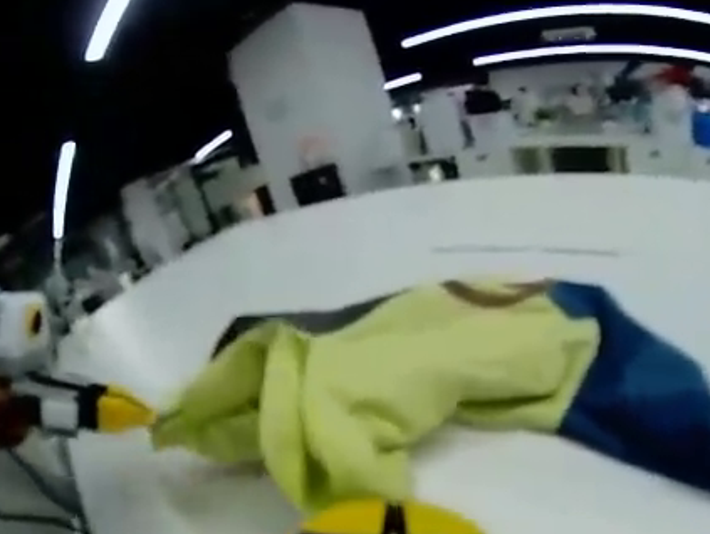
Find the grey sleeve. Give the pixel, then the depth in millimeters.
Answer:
[319,318], 414 millimeters

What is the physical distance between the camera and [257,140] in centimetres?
346.7

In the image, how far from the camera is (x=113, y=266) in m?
4.617

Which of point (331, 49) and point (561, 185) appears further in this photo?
point (331, 49)

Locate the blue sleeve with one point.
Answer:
(689, 413)

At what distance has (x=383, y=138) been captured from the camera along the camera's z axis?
2.798 m

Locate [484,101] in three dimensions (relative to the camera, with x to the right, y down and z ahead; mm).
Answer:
(1419, -1989, 3606)

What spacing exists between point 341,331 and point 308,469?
0.224 metres

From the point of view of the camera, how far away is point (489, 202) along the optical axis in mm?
714

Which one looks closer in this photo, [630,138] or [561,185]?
[561,185]

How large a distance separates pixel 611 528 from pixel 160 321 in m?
0.842

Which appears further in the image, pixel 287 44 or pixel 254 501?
pixel 287 44

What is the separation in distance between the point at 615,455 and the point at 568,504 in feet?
0.142

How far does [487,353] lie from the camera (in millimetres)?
231

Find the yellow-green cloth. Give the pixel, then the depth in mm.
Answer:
[422, 370], 209 mm

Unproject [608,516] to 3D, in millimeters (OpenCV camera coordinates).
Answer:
(125, 117, 107)

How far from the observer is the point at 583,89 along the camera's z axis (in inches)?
165.16

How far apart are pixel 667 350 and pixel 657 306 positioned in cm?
8.8

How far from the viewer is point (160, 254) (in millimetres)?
5151

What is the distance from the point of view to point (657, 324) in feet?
0.702
